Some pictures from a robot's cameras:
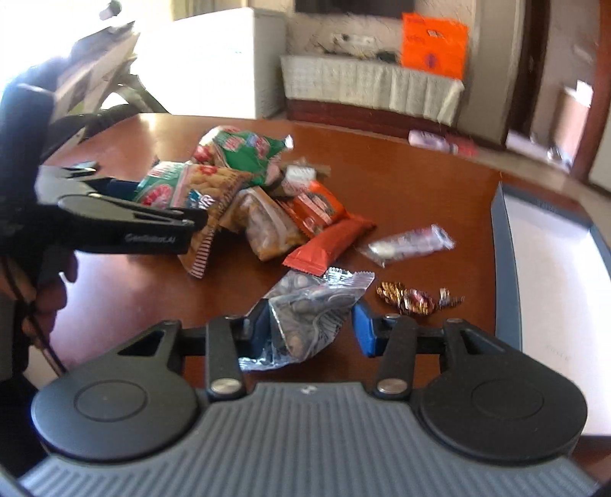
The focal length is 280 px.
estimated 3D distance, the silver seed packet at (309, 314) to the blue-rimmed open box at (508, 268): 19.9 centimeters
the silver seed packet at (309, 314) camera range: 12.4 centimeters
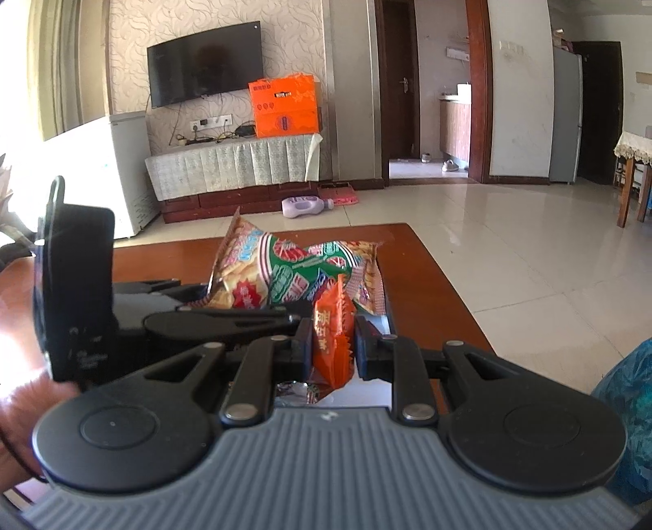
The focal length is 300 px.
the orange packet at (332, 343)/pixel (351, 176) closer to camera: The orange packet at (332, 343)
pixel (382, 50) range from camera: 190.6 centimeters
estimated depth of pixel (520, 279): 114.5 centimeters
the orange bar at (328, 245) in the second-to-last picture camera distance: 21.8 centimeters
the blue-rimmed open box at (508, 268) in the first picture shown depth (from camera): 21.0 centimeters
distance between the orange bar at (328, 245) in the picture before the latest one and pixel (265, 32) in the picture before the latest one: 203.3 centimeters
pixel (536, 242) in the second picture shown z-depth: 144.2 centimeters
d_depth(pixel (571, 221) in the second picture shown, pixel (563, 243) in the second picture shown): 27.5 centimeters
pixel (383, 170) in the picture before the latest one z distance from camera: 40.5 centimeters
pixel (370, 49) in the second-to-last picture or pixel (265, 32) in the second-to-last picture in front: Pixel (265, 32) in the second-to-last picture
